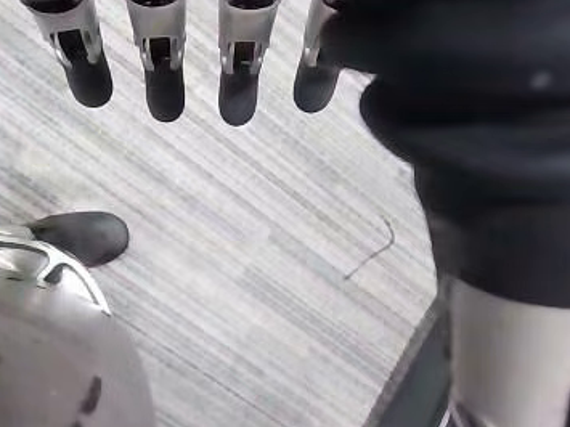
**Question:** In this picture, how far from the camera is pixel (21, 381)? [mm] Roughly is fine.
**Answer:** 139

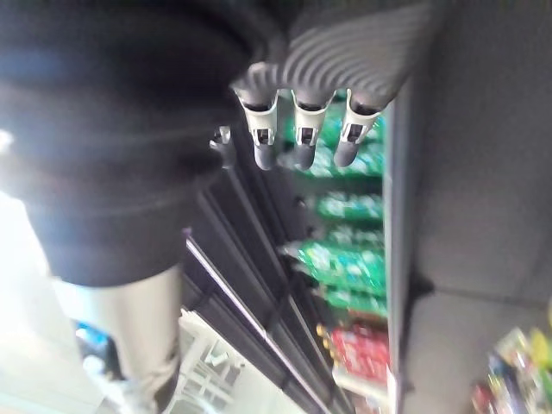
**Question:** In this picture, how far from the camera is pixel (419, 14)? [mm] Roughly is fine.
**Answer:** 64

